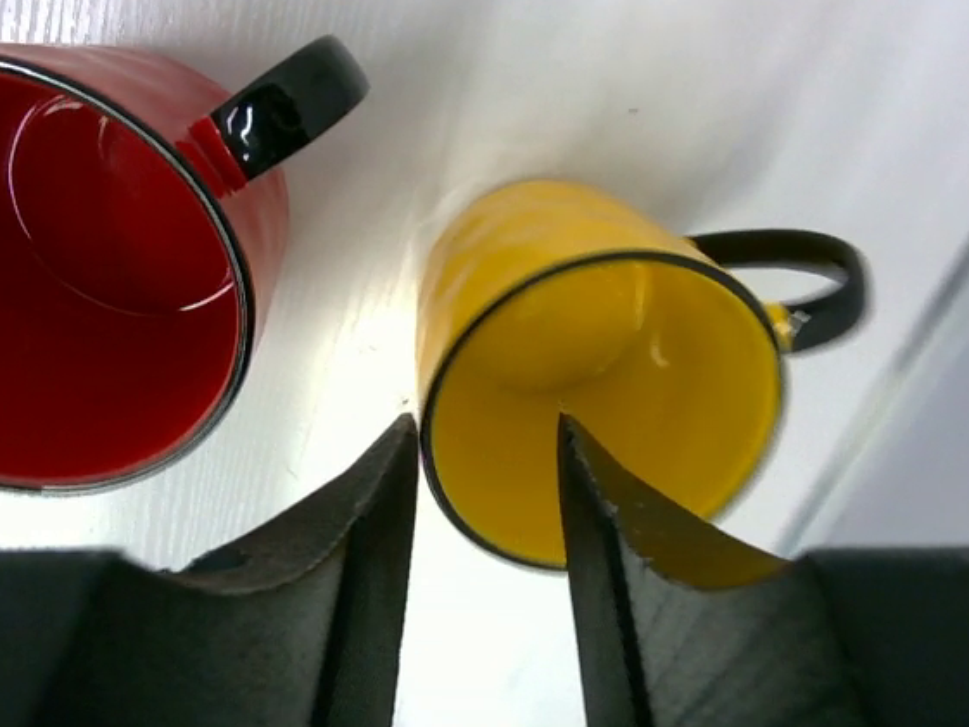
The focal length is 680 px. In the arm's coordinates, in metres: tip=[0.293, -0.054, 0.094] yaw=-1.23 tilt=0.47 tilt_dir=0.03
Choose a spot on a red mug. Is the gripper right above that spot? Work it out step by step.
Red mug: at (114, 199)
Going straight down, the gripper lands at: (447, 293)
Gap right in the image ≈ -0.097 m
Gap up in the image ≈ 0.039 m
Image right, in the arm's axes = (cos(yaw), sin(yaw)) = (cos(-1.23), sin(-1.23)) = (0.334, -0.942)
Image up, in the arm's axes = (-sin(yaw), cos(yaw)) = (0.942, 0.334)
Move = gap right * image right + gap up * image up = -0.097 * (0.334, -0.942) + 0.039 * (0.942, 0.334) = (0.004, 0.104) m
Target = tip + move = (0.293, -0.054) + (0.004, 0.104) = (0.297, 0.050) m
Length of the move = sqrt(0.004^2 + 0.104^2) = 0.104 m
Lined up (within 0.02 m)? 0.104 >= 0.02, so no
